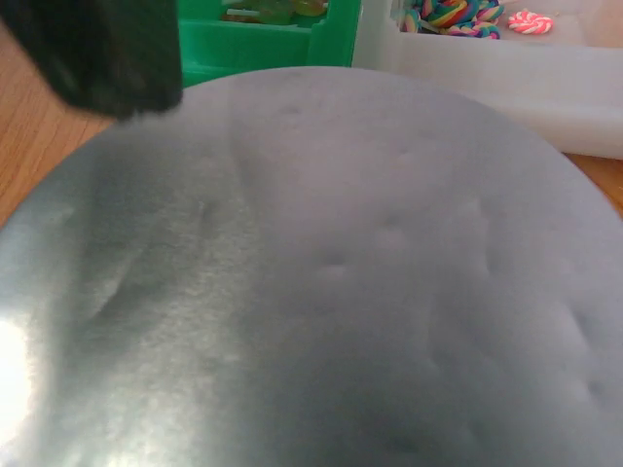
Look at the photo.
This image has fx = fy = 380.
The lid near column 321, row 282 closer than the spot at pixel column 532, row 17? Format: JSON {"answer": true}
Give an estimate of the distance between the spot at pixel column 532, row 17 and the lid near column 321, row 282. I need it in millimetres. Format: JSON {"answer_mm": 259}
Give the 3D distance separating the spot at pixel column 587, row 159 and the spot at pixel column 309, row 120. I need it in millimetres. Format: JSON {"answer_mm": 144}
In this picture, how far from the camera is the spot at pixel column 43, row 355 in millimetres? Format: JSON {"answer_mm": 41}
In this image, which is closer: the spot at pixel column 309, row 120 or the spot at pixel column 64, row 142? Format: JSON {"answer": "spot at pixel column 309, row 120"}
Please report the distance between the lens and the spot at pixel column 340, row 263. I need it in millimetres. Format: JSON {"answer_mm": 47}
